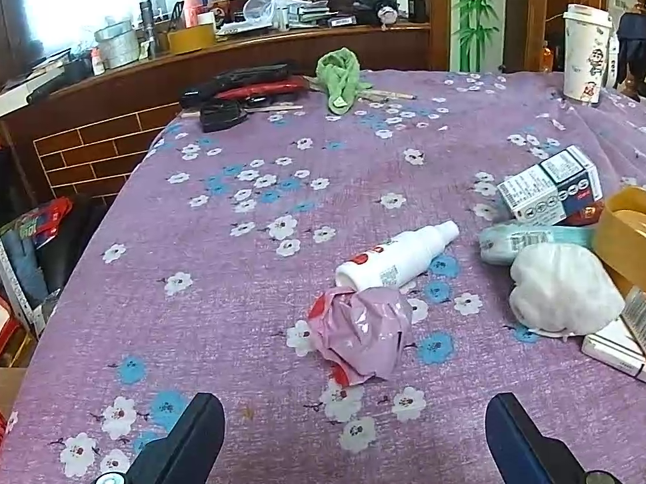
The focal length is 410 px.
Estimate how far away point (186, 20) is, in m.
0.773
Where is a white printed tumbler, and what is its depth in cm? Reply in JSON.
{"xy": [589, 27], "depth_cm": 50.1}
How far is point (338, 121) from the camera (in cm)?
51.3
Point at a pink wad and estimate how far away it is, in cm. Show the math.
Position in the image: (359, 331)
Endpoints: (310, 337), (410, 334)
Size in pixels = √((410 - 310)² + (337 - 334)²) = 100 px
Actual size ≈ 5.1 cm
Depth = focal length × actual size / size in pixels = 410 × 5.1 / 100 = 20.9 cm
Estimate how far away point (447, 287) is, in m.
0.267
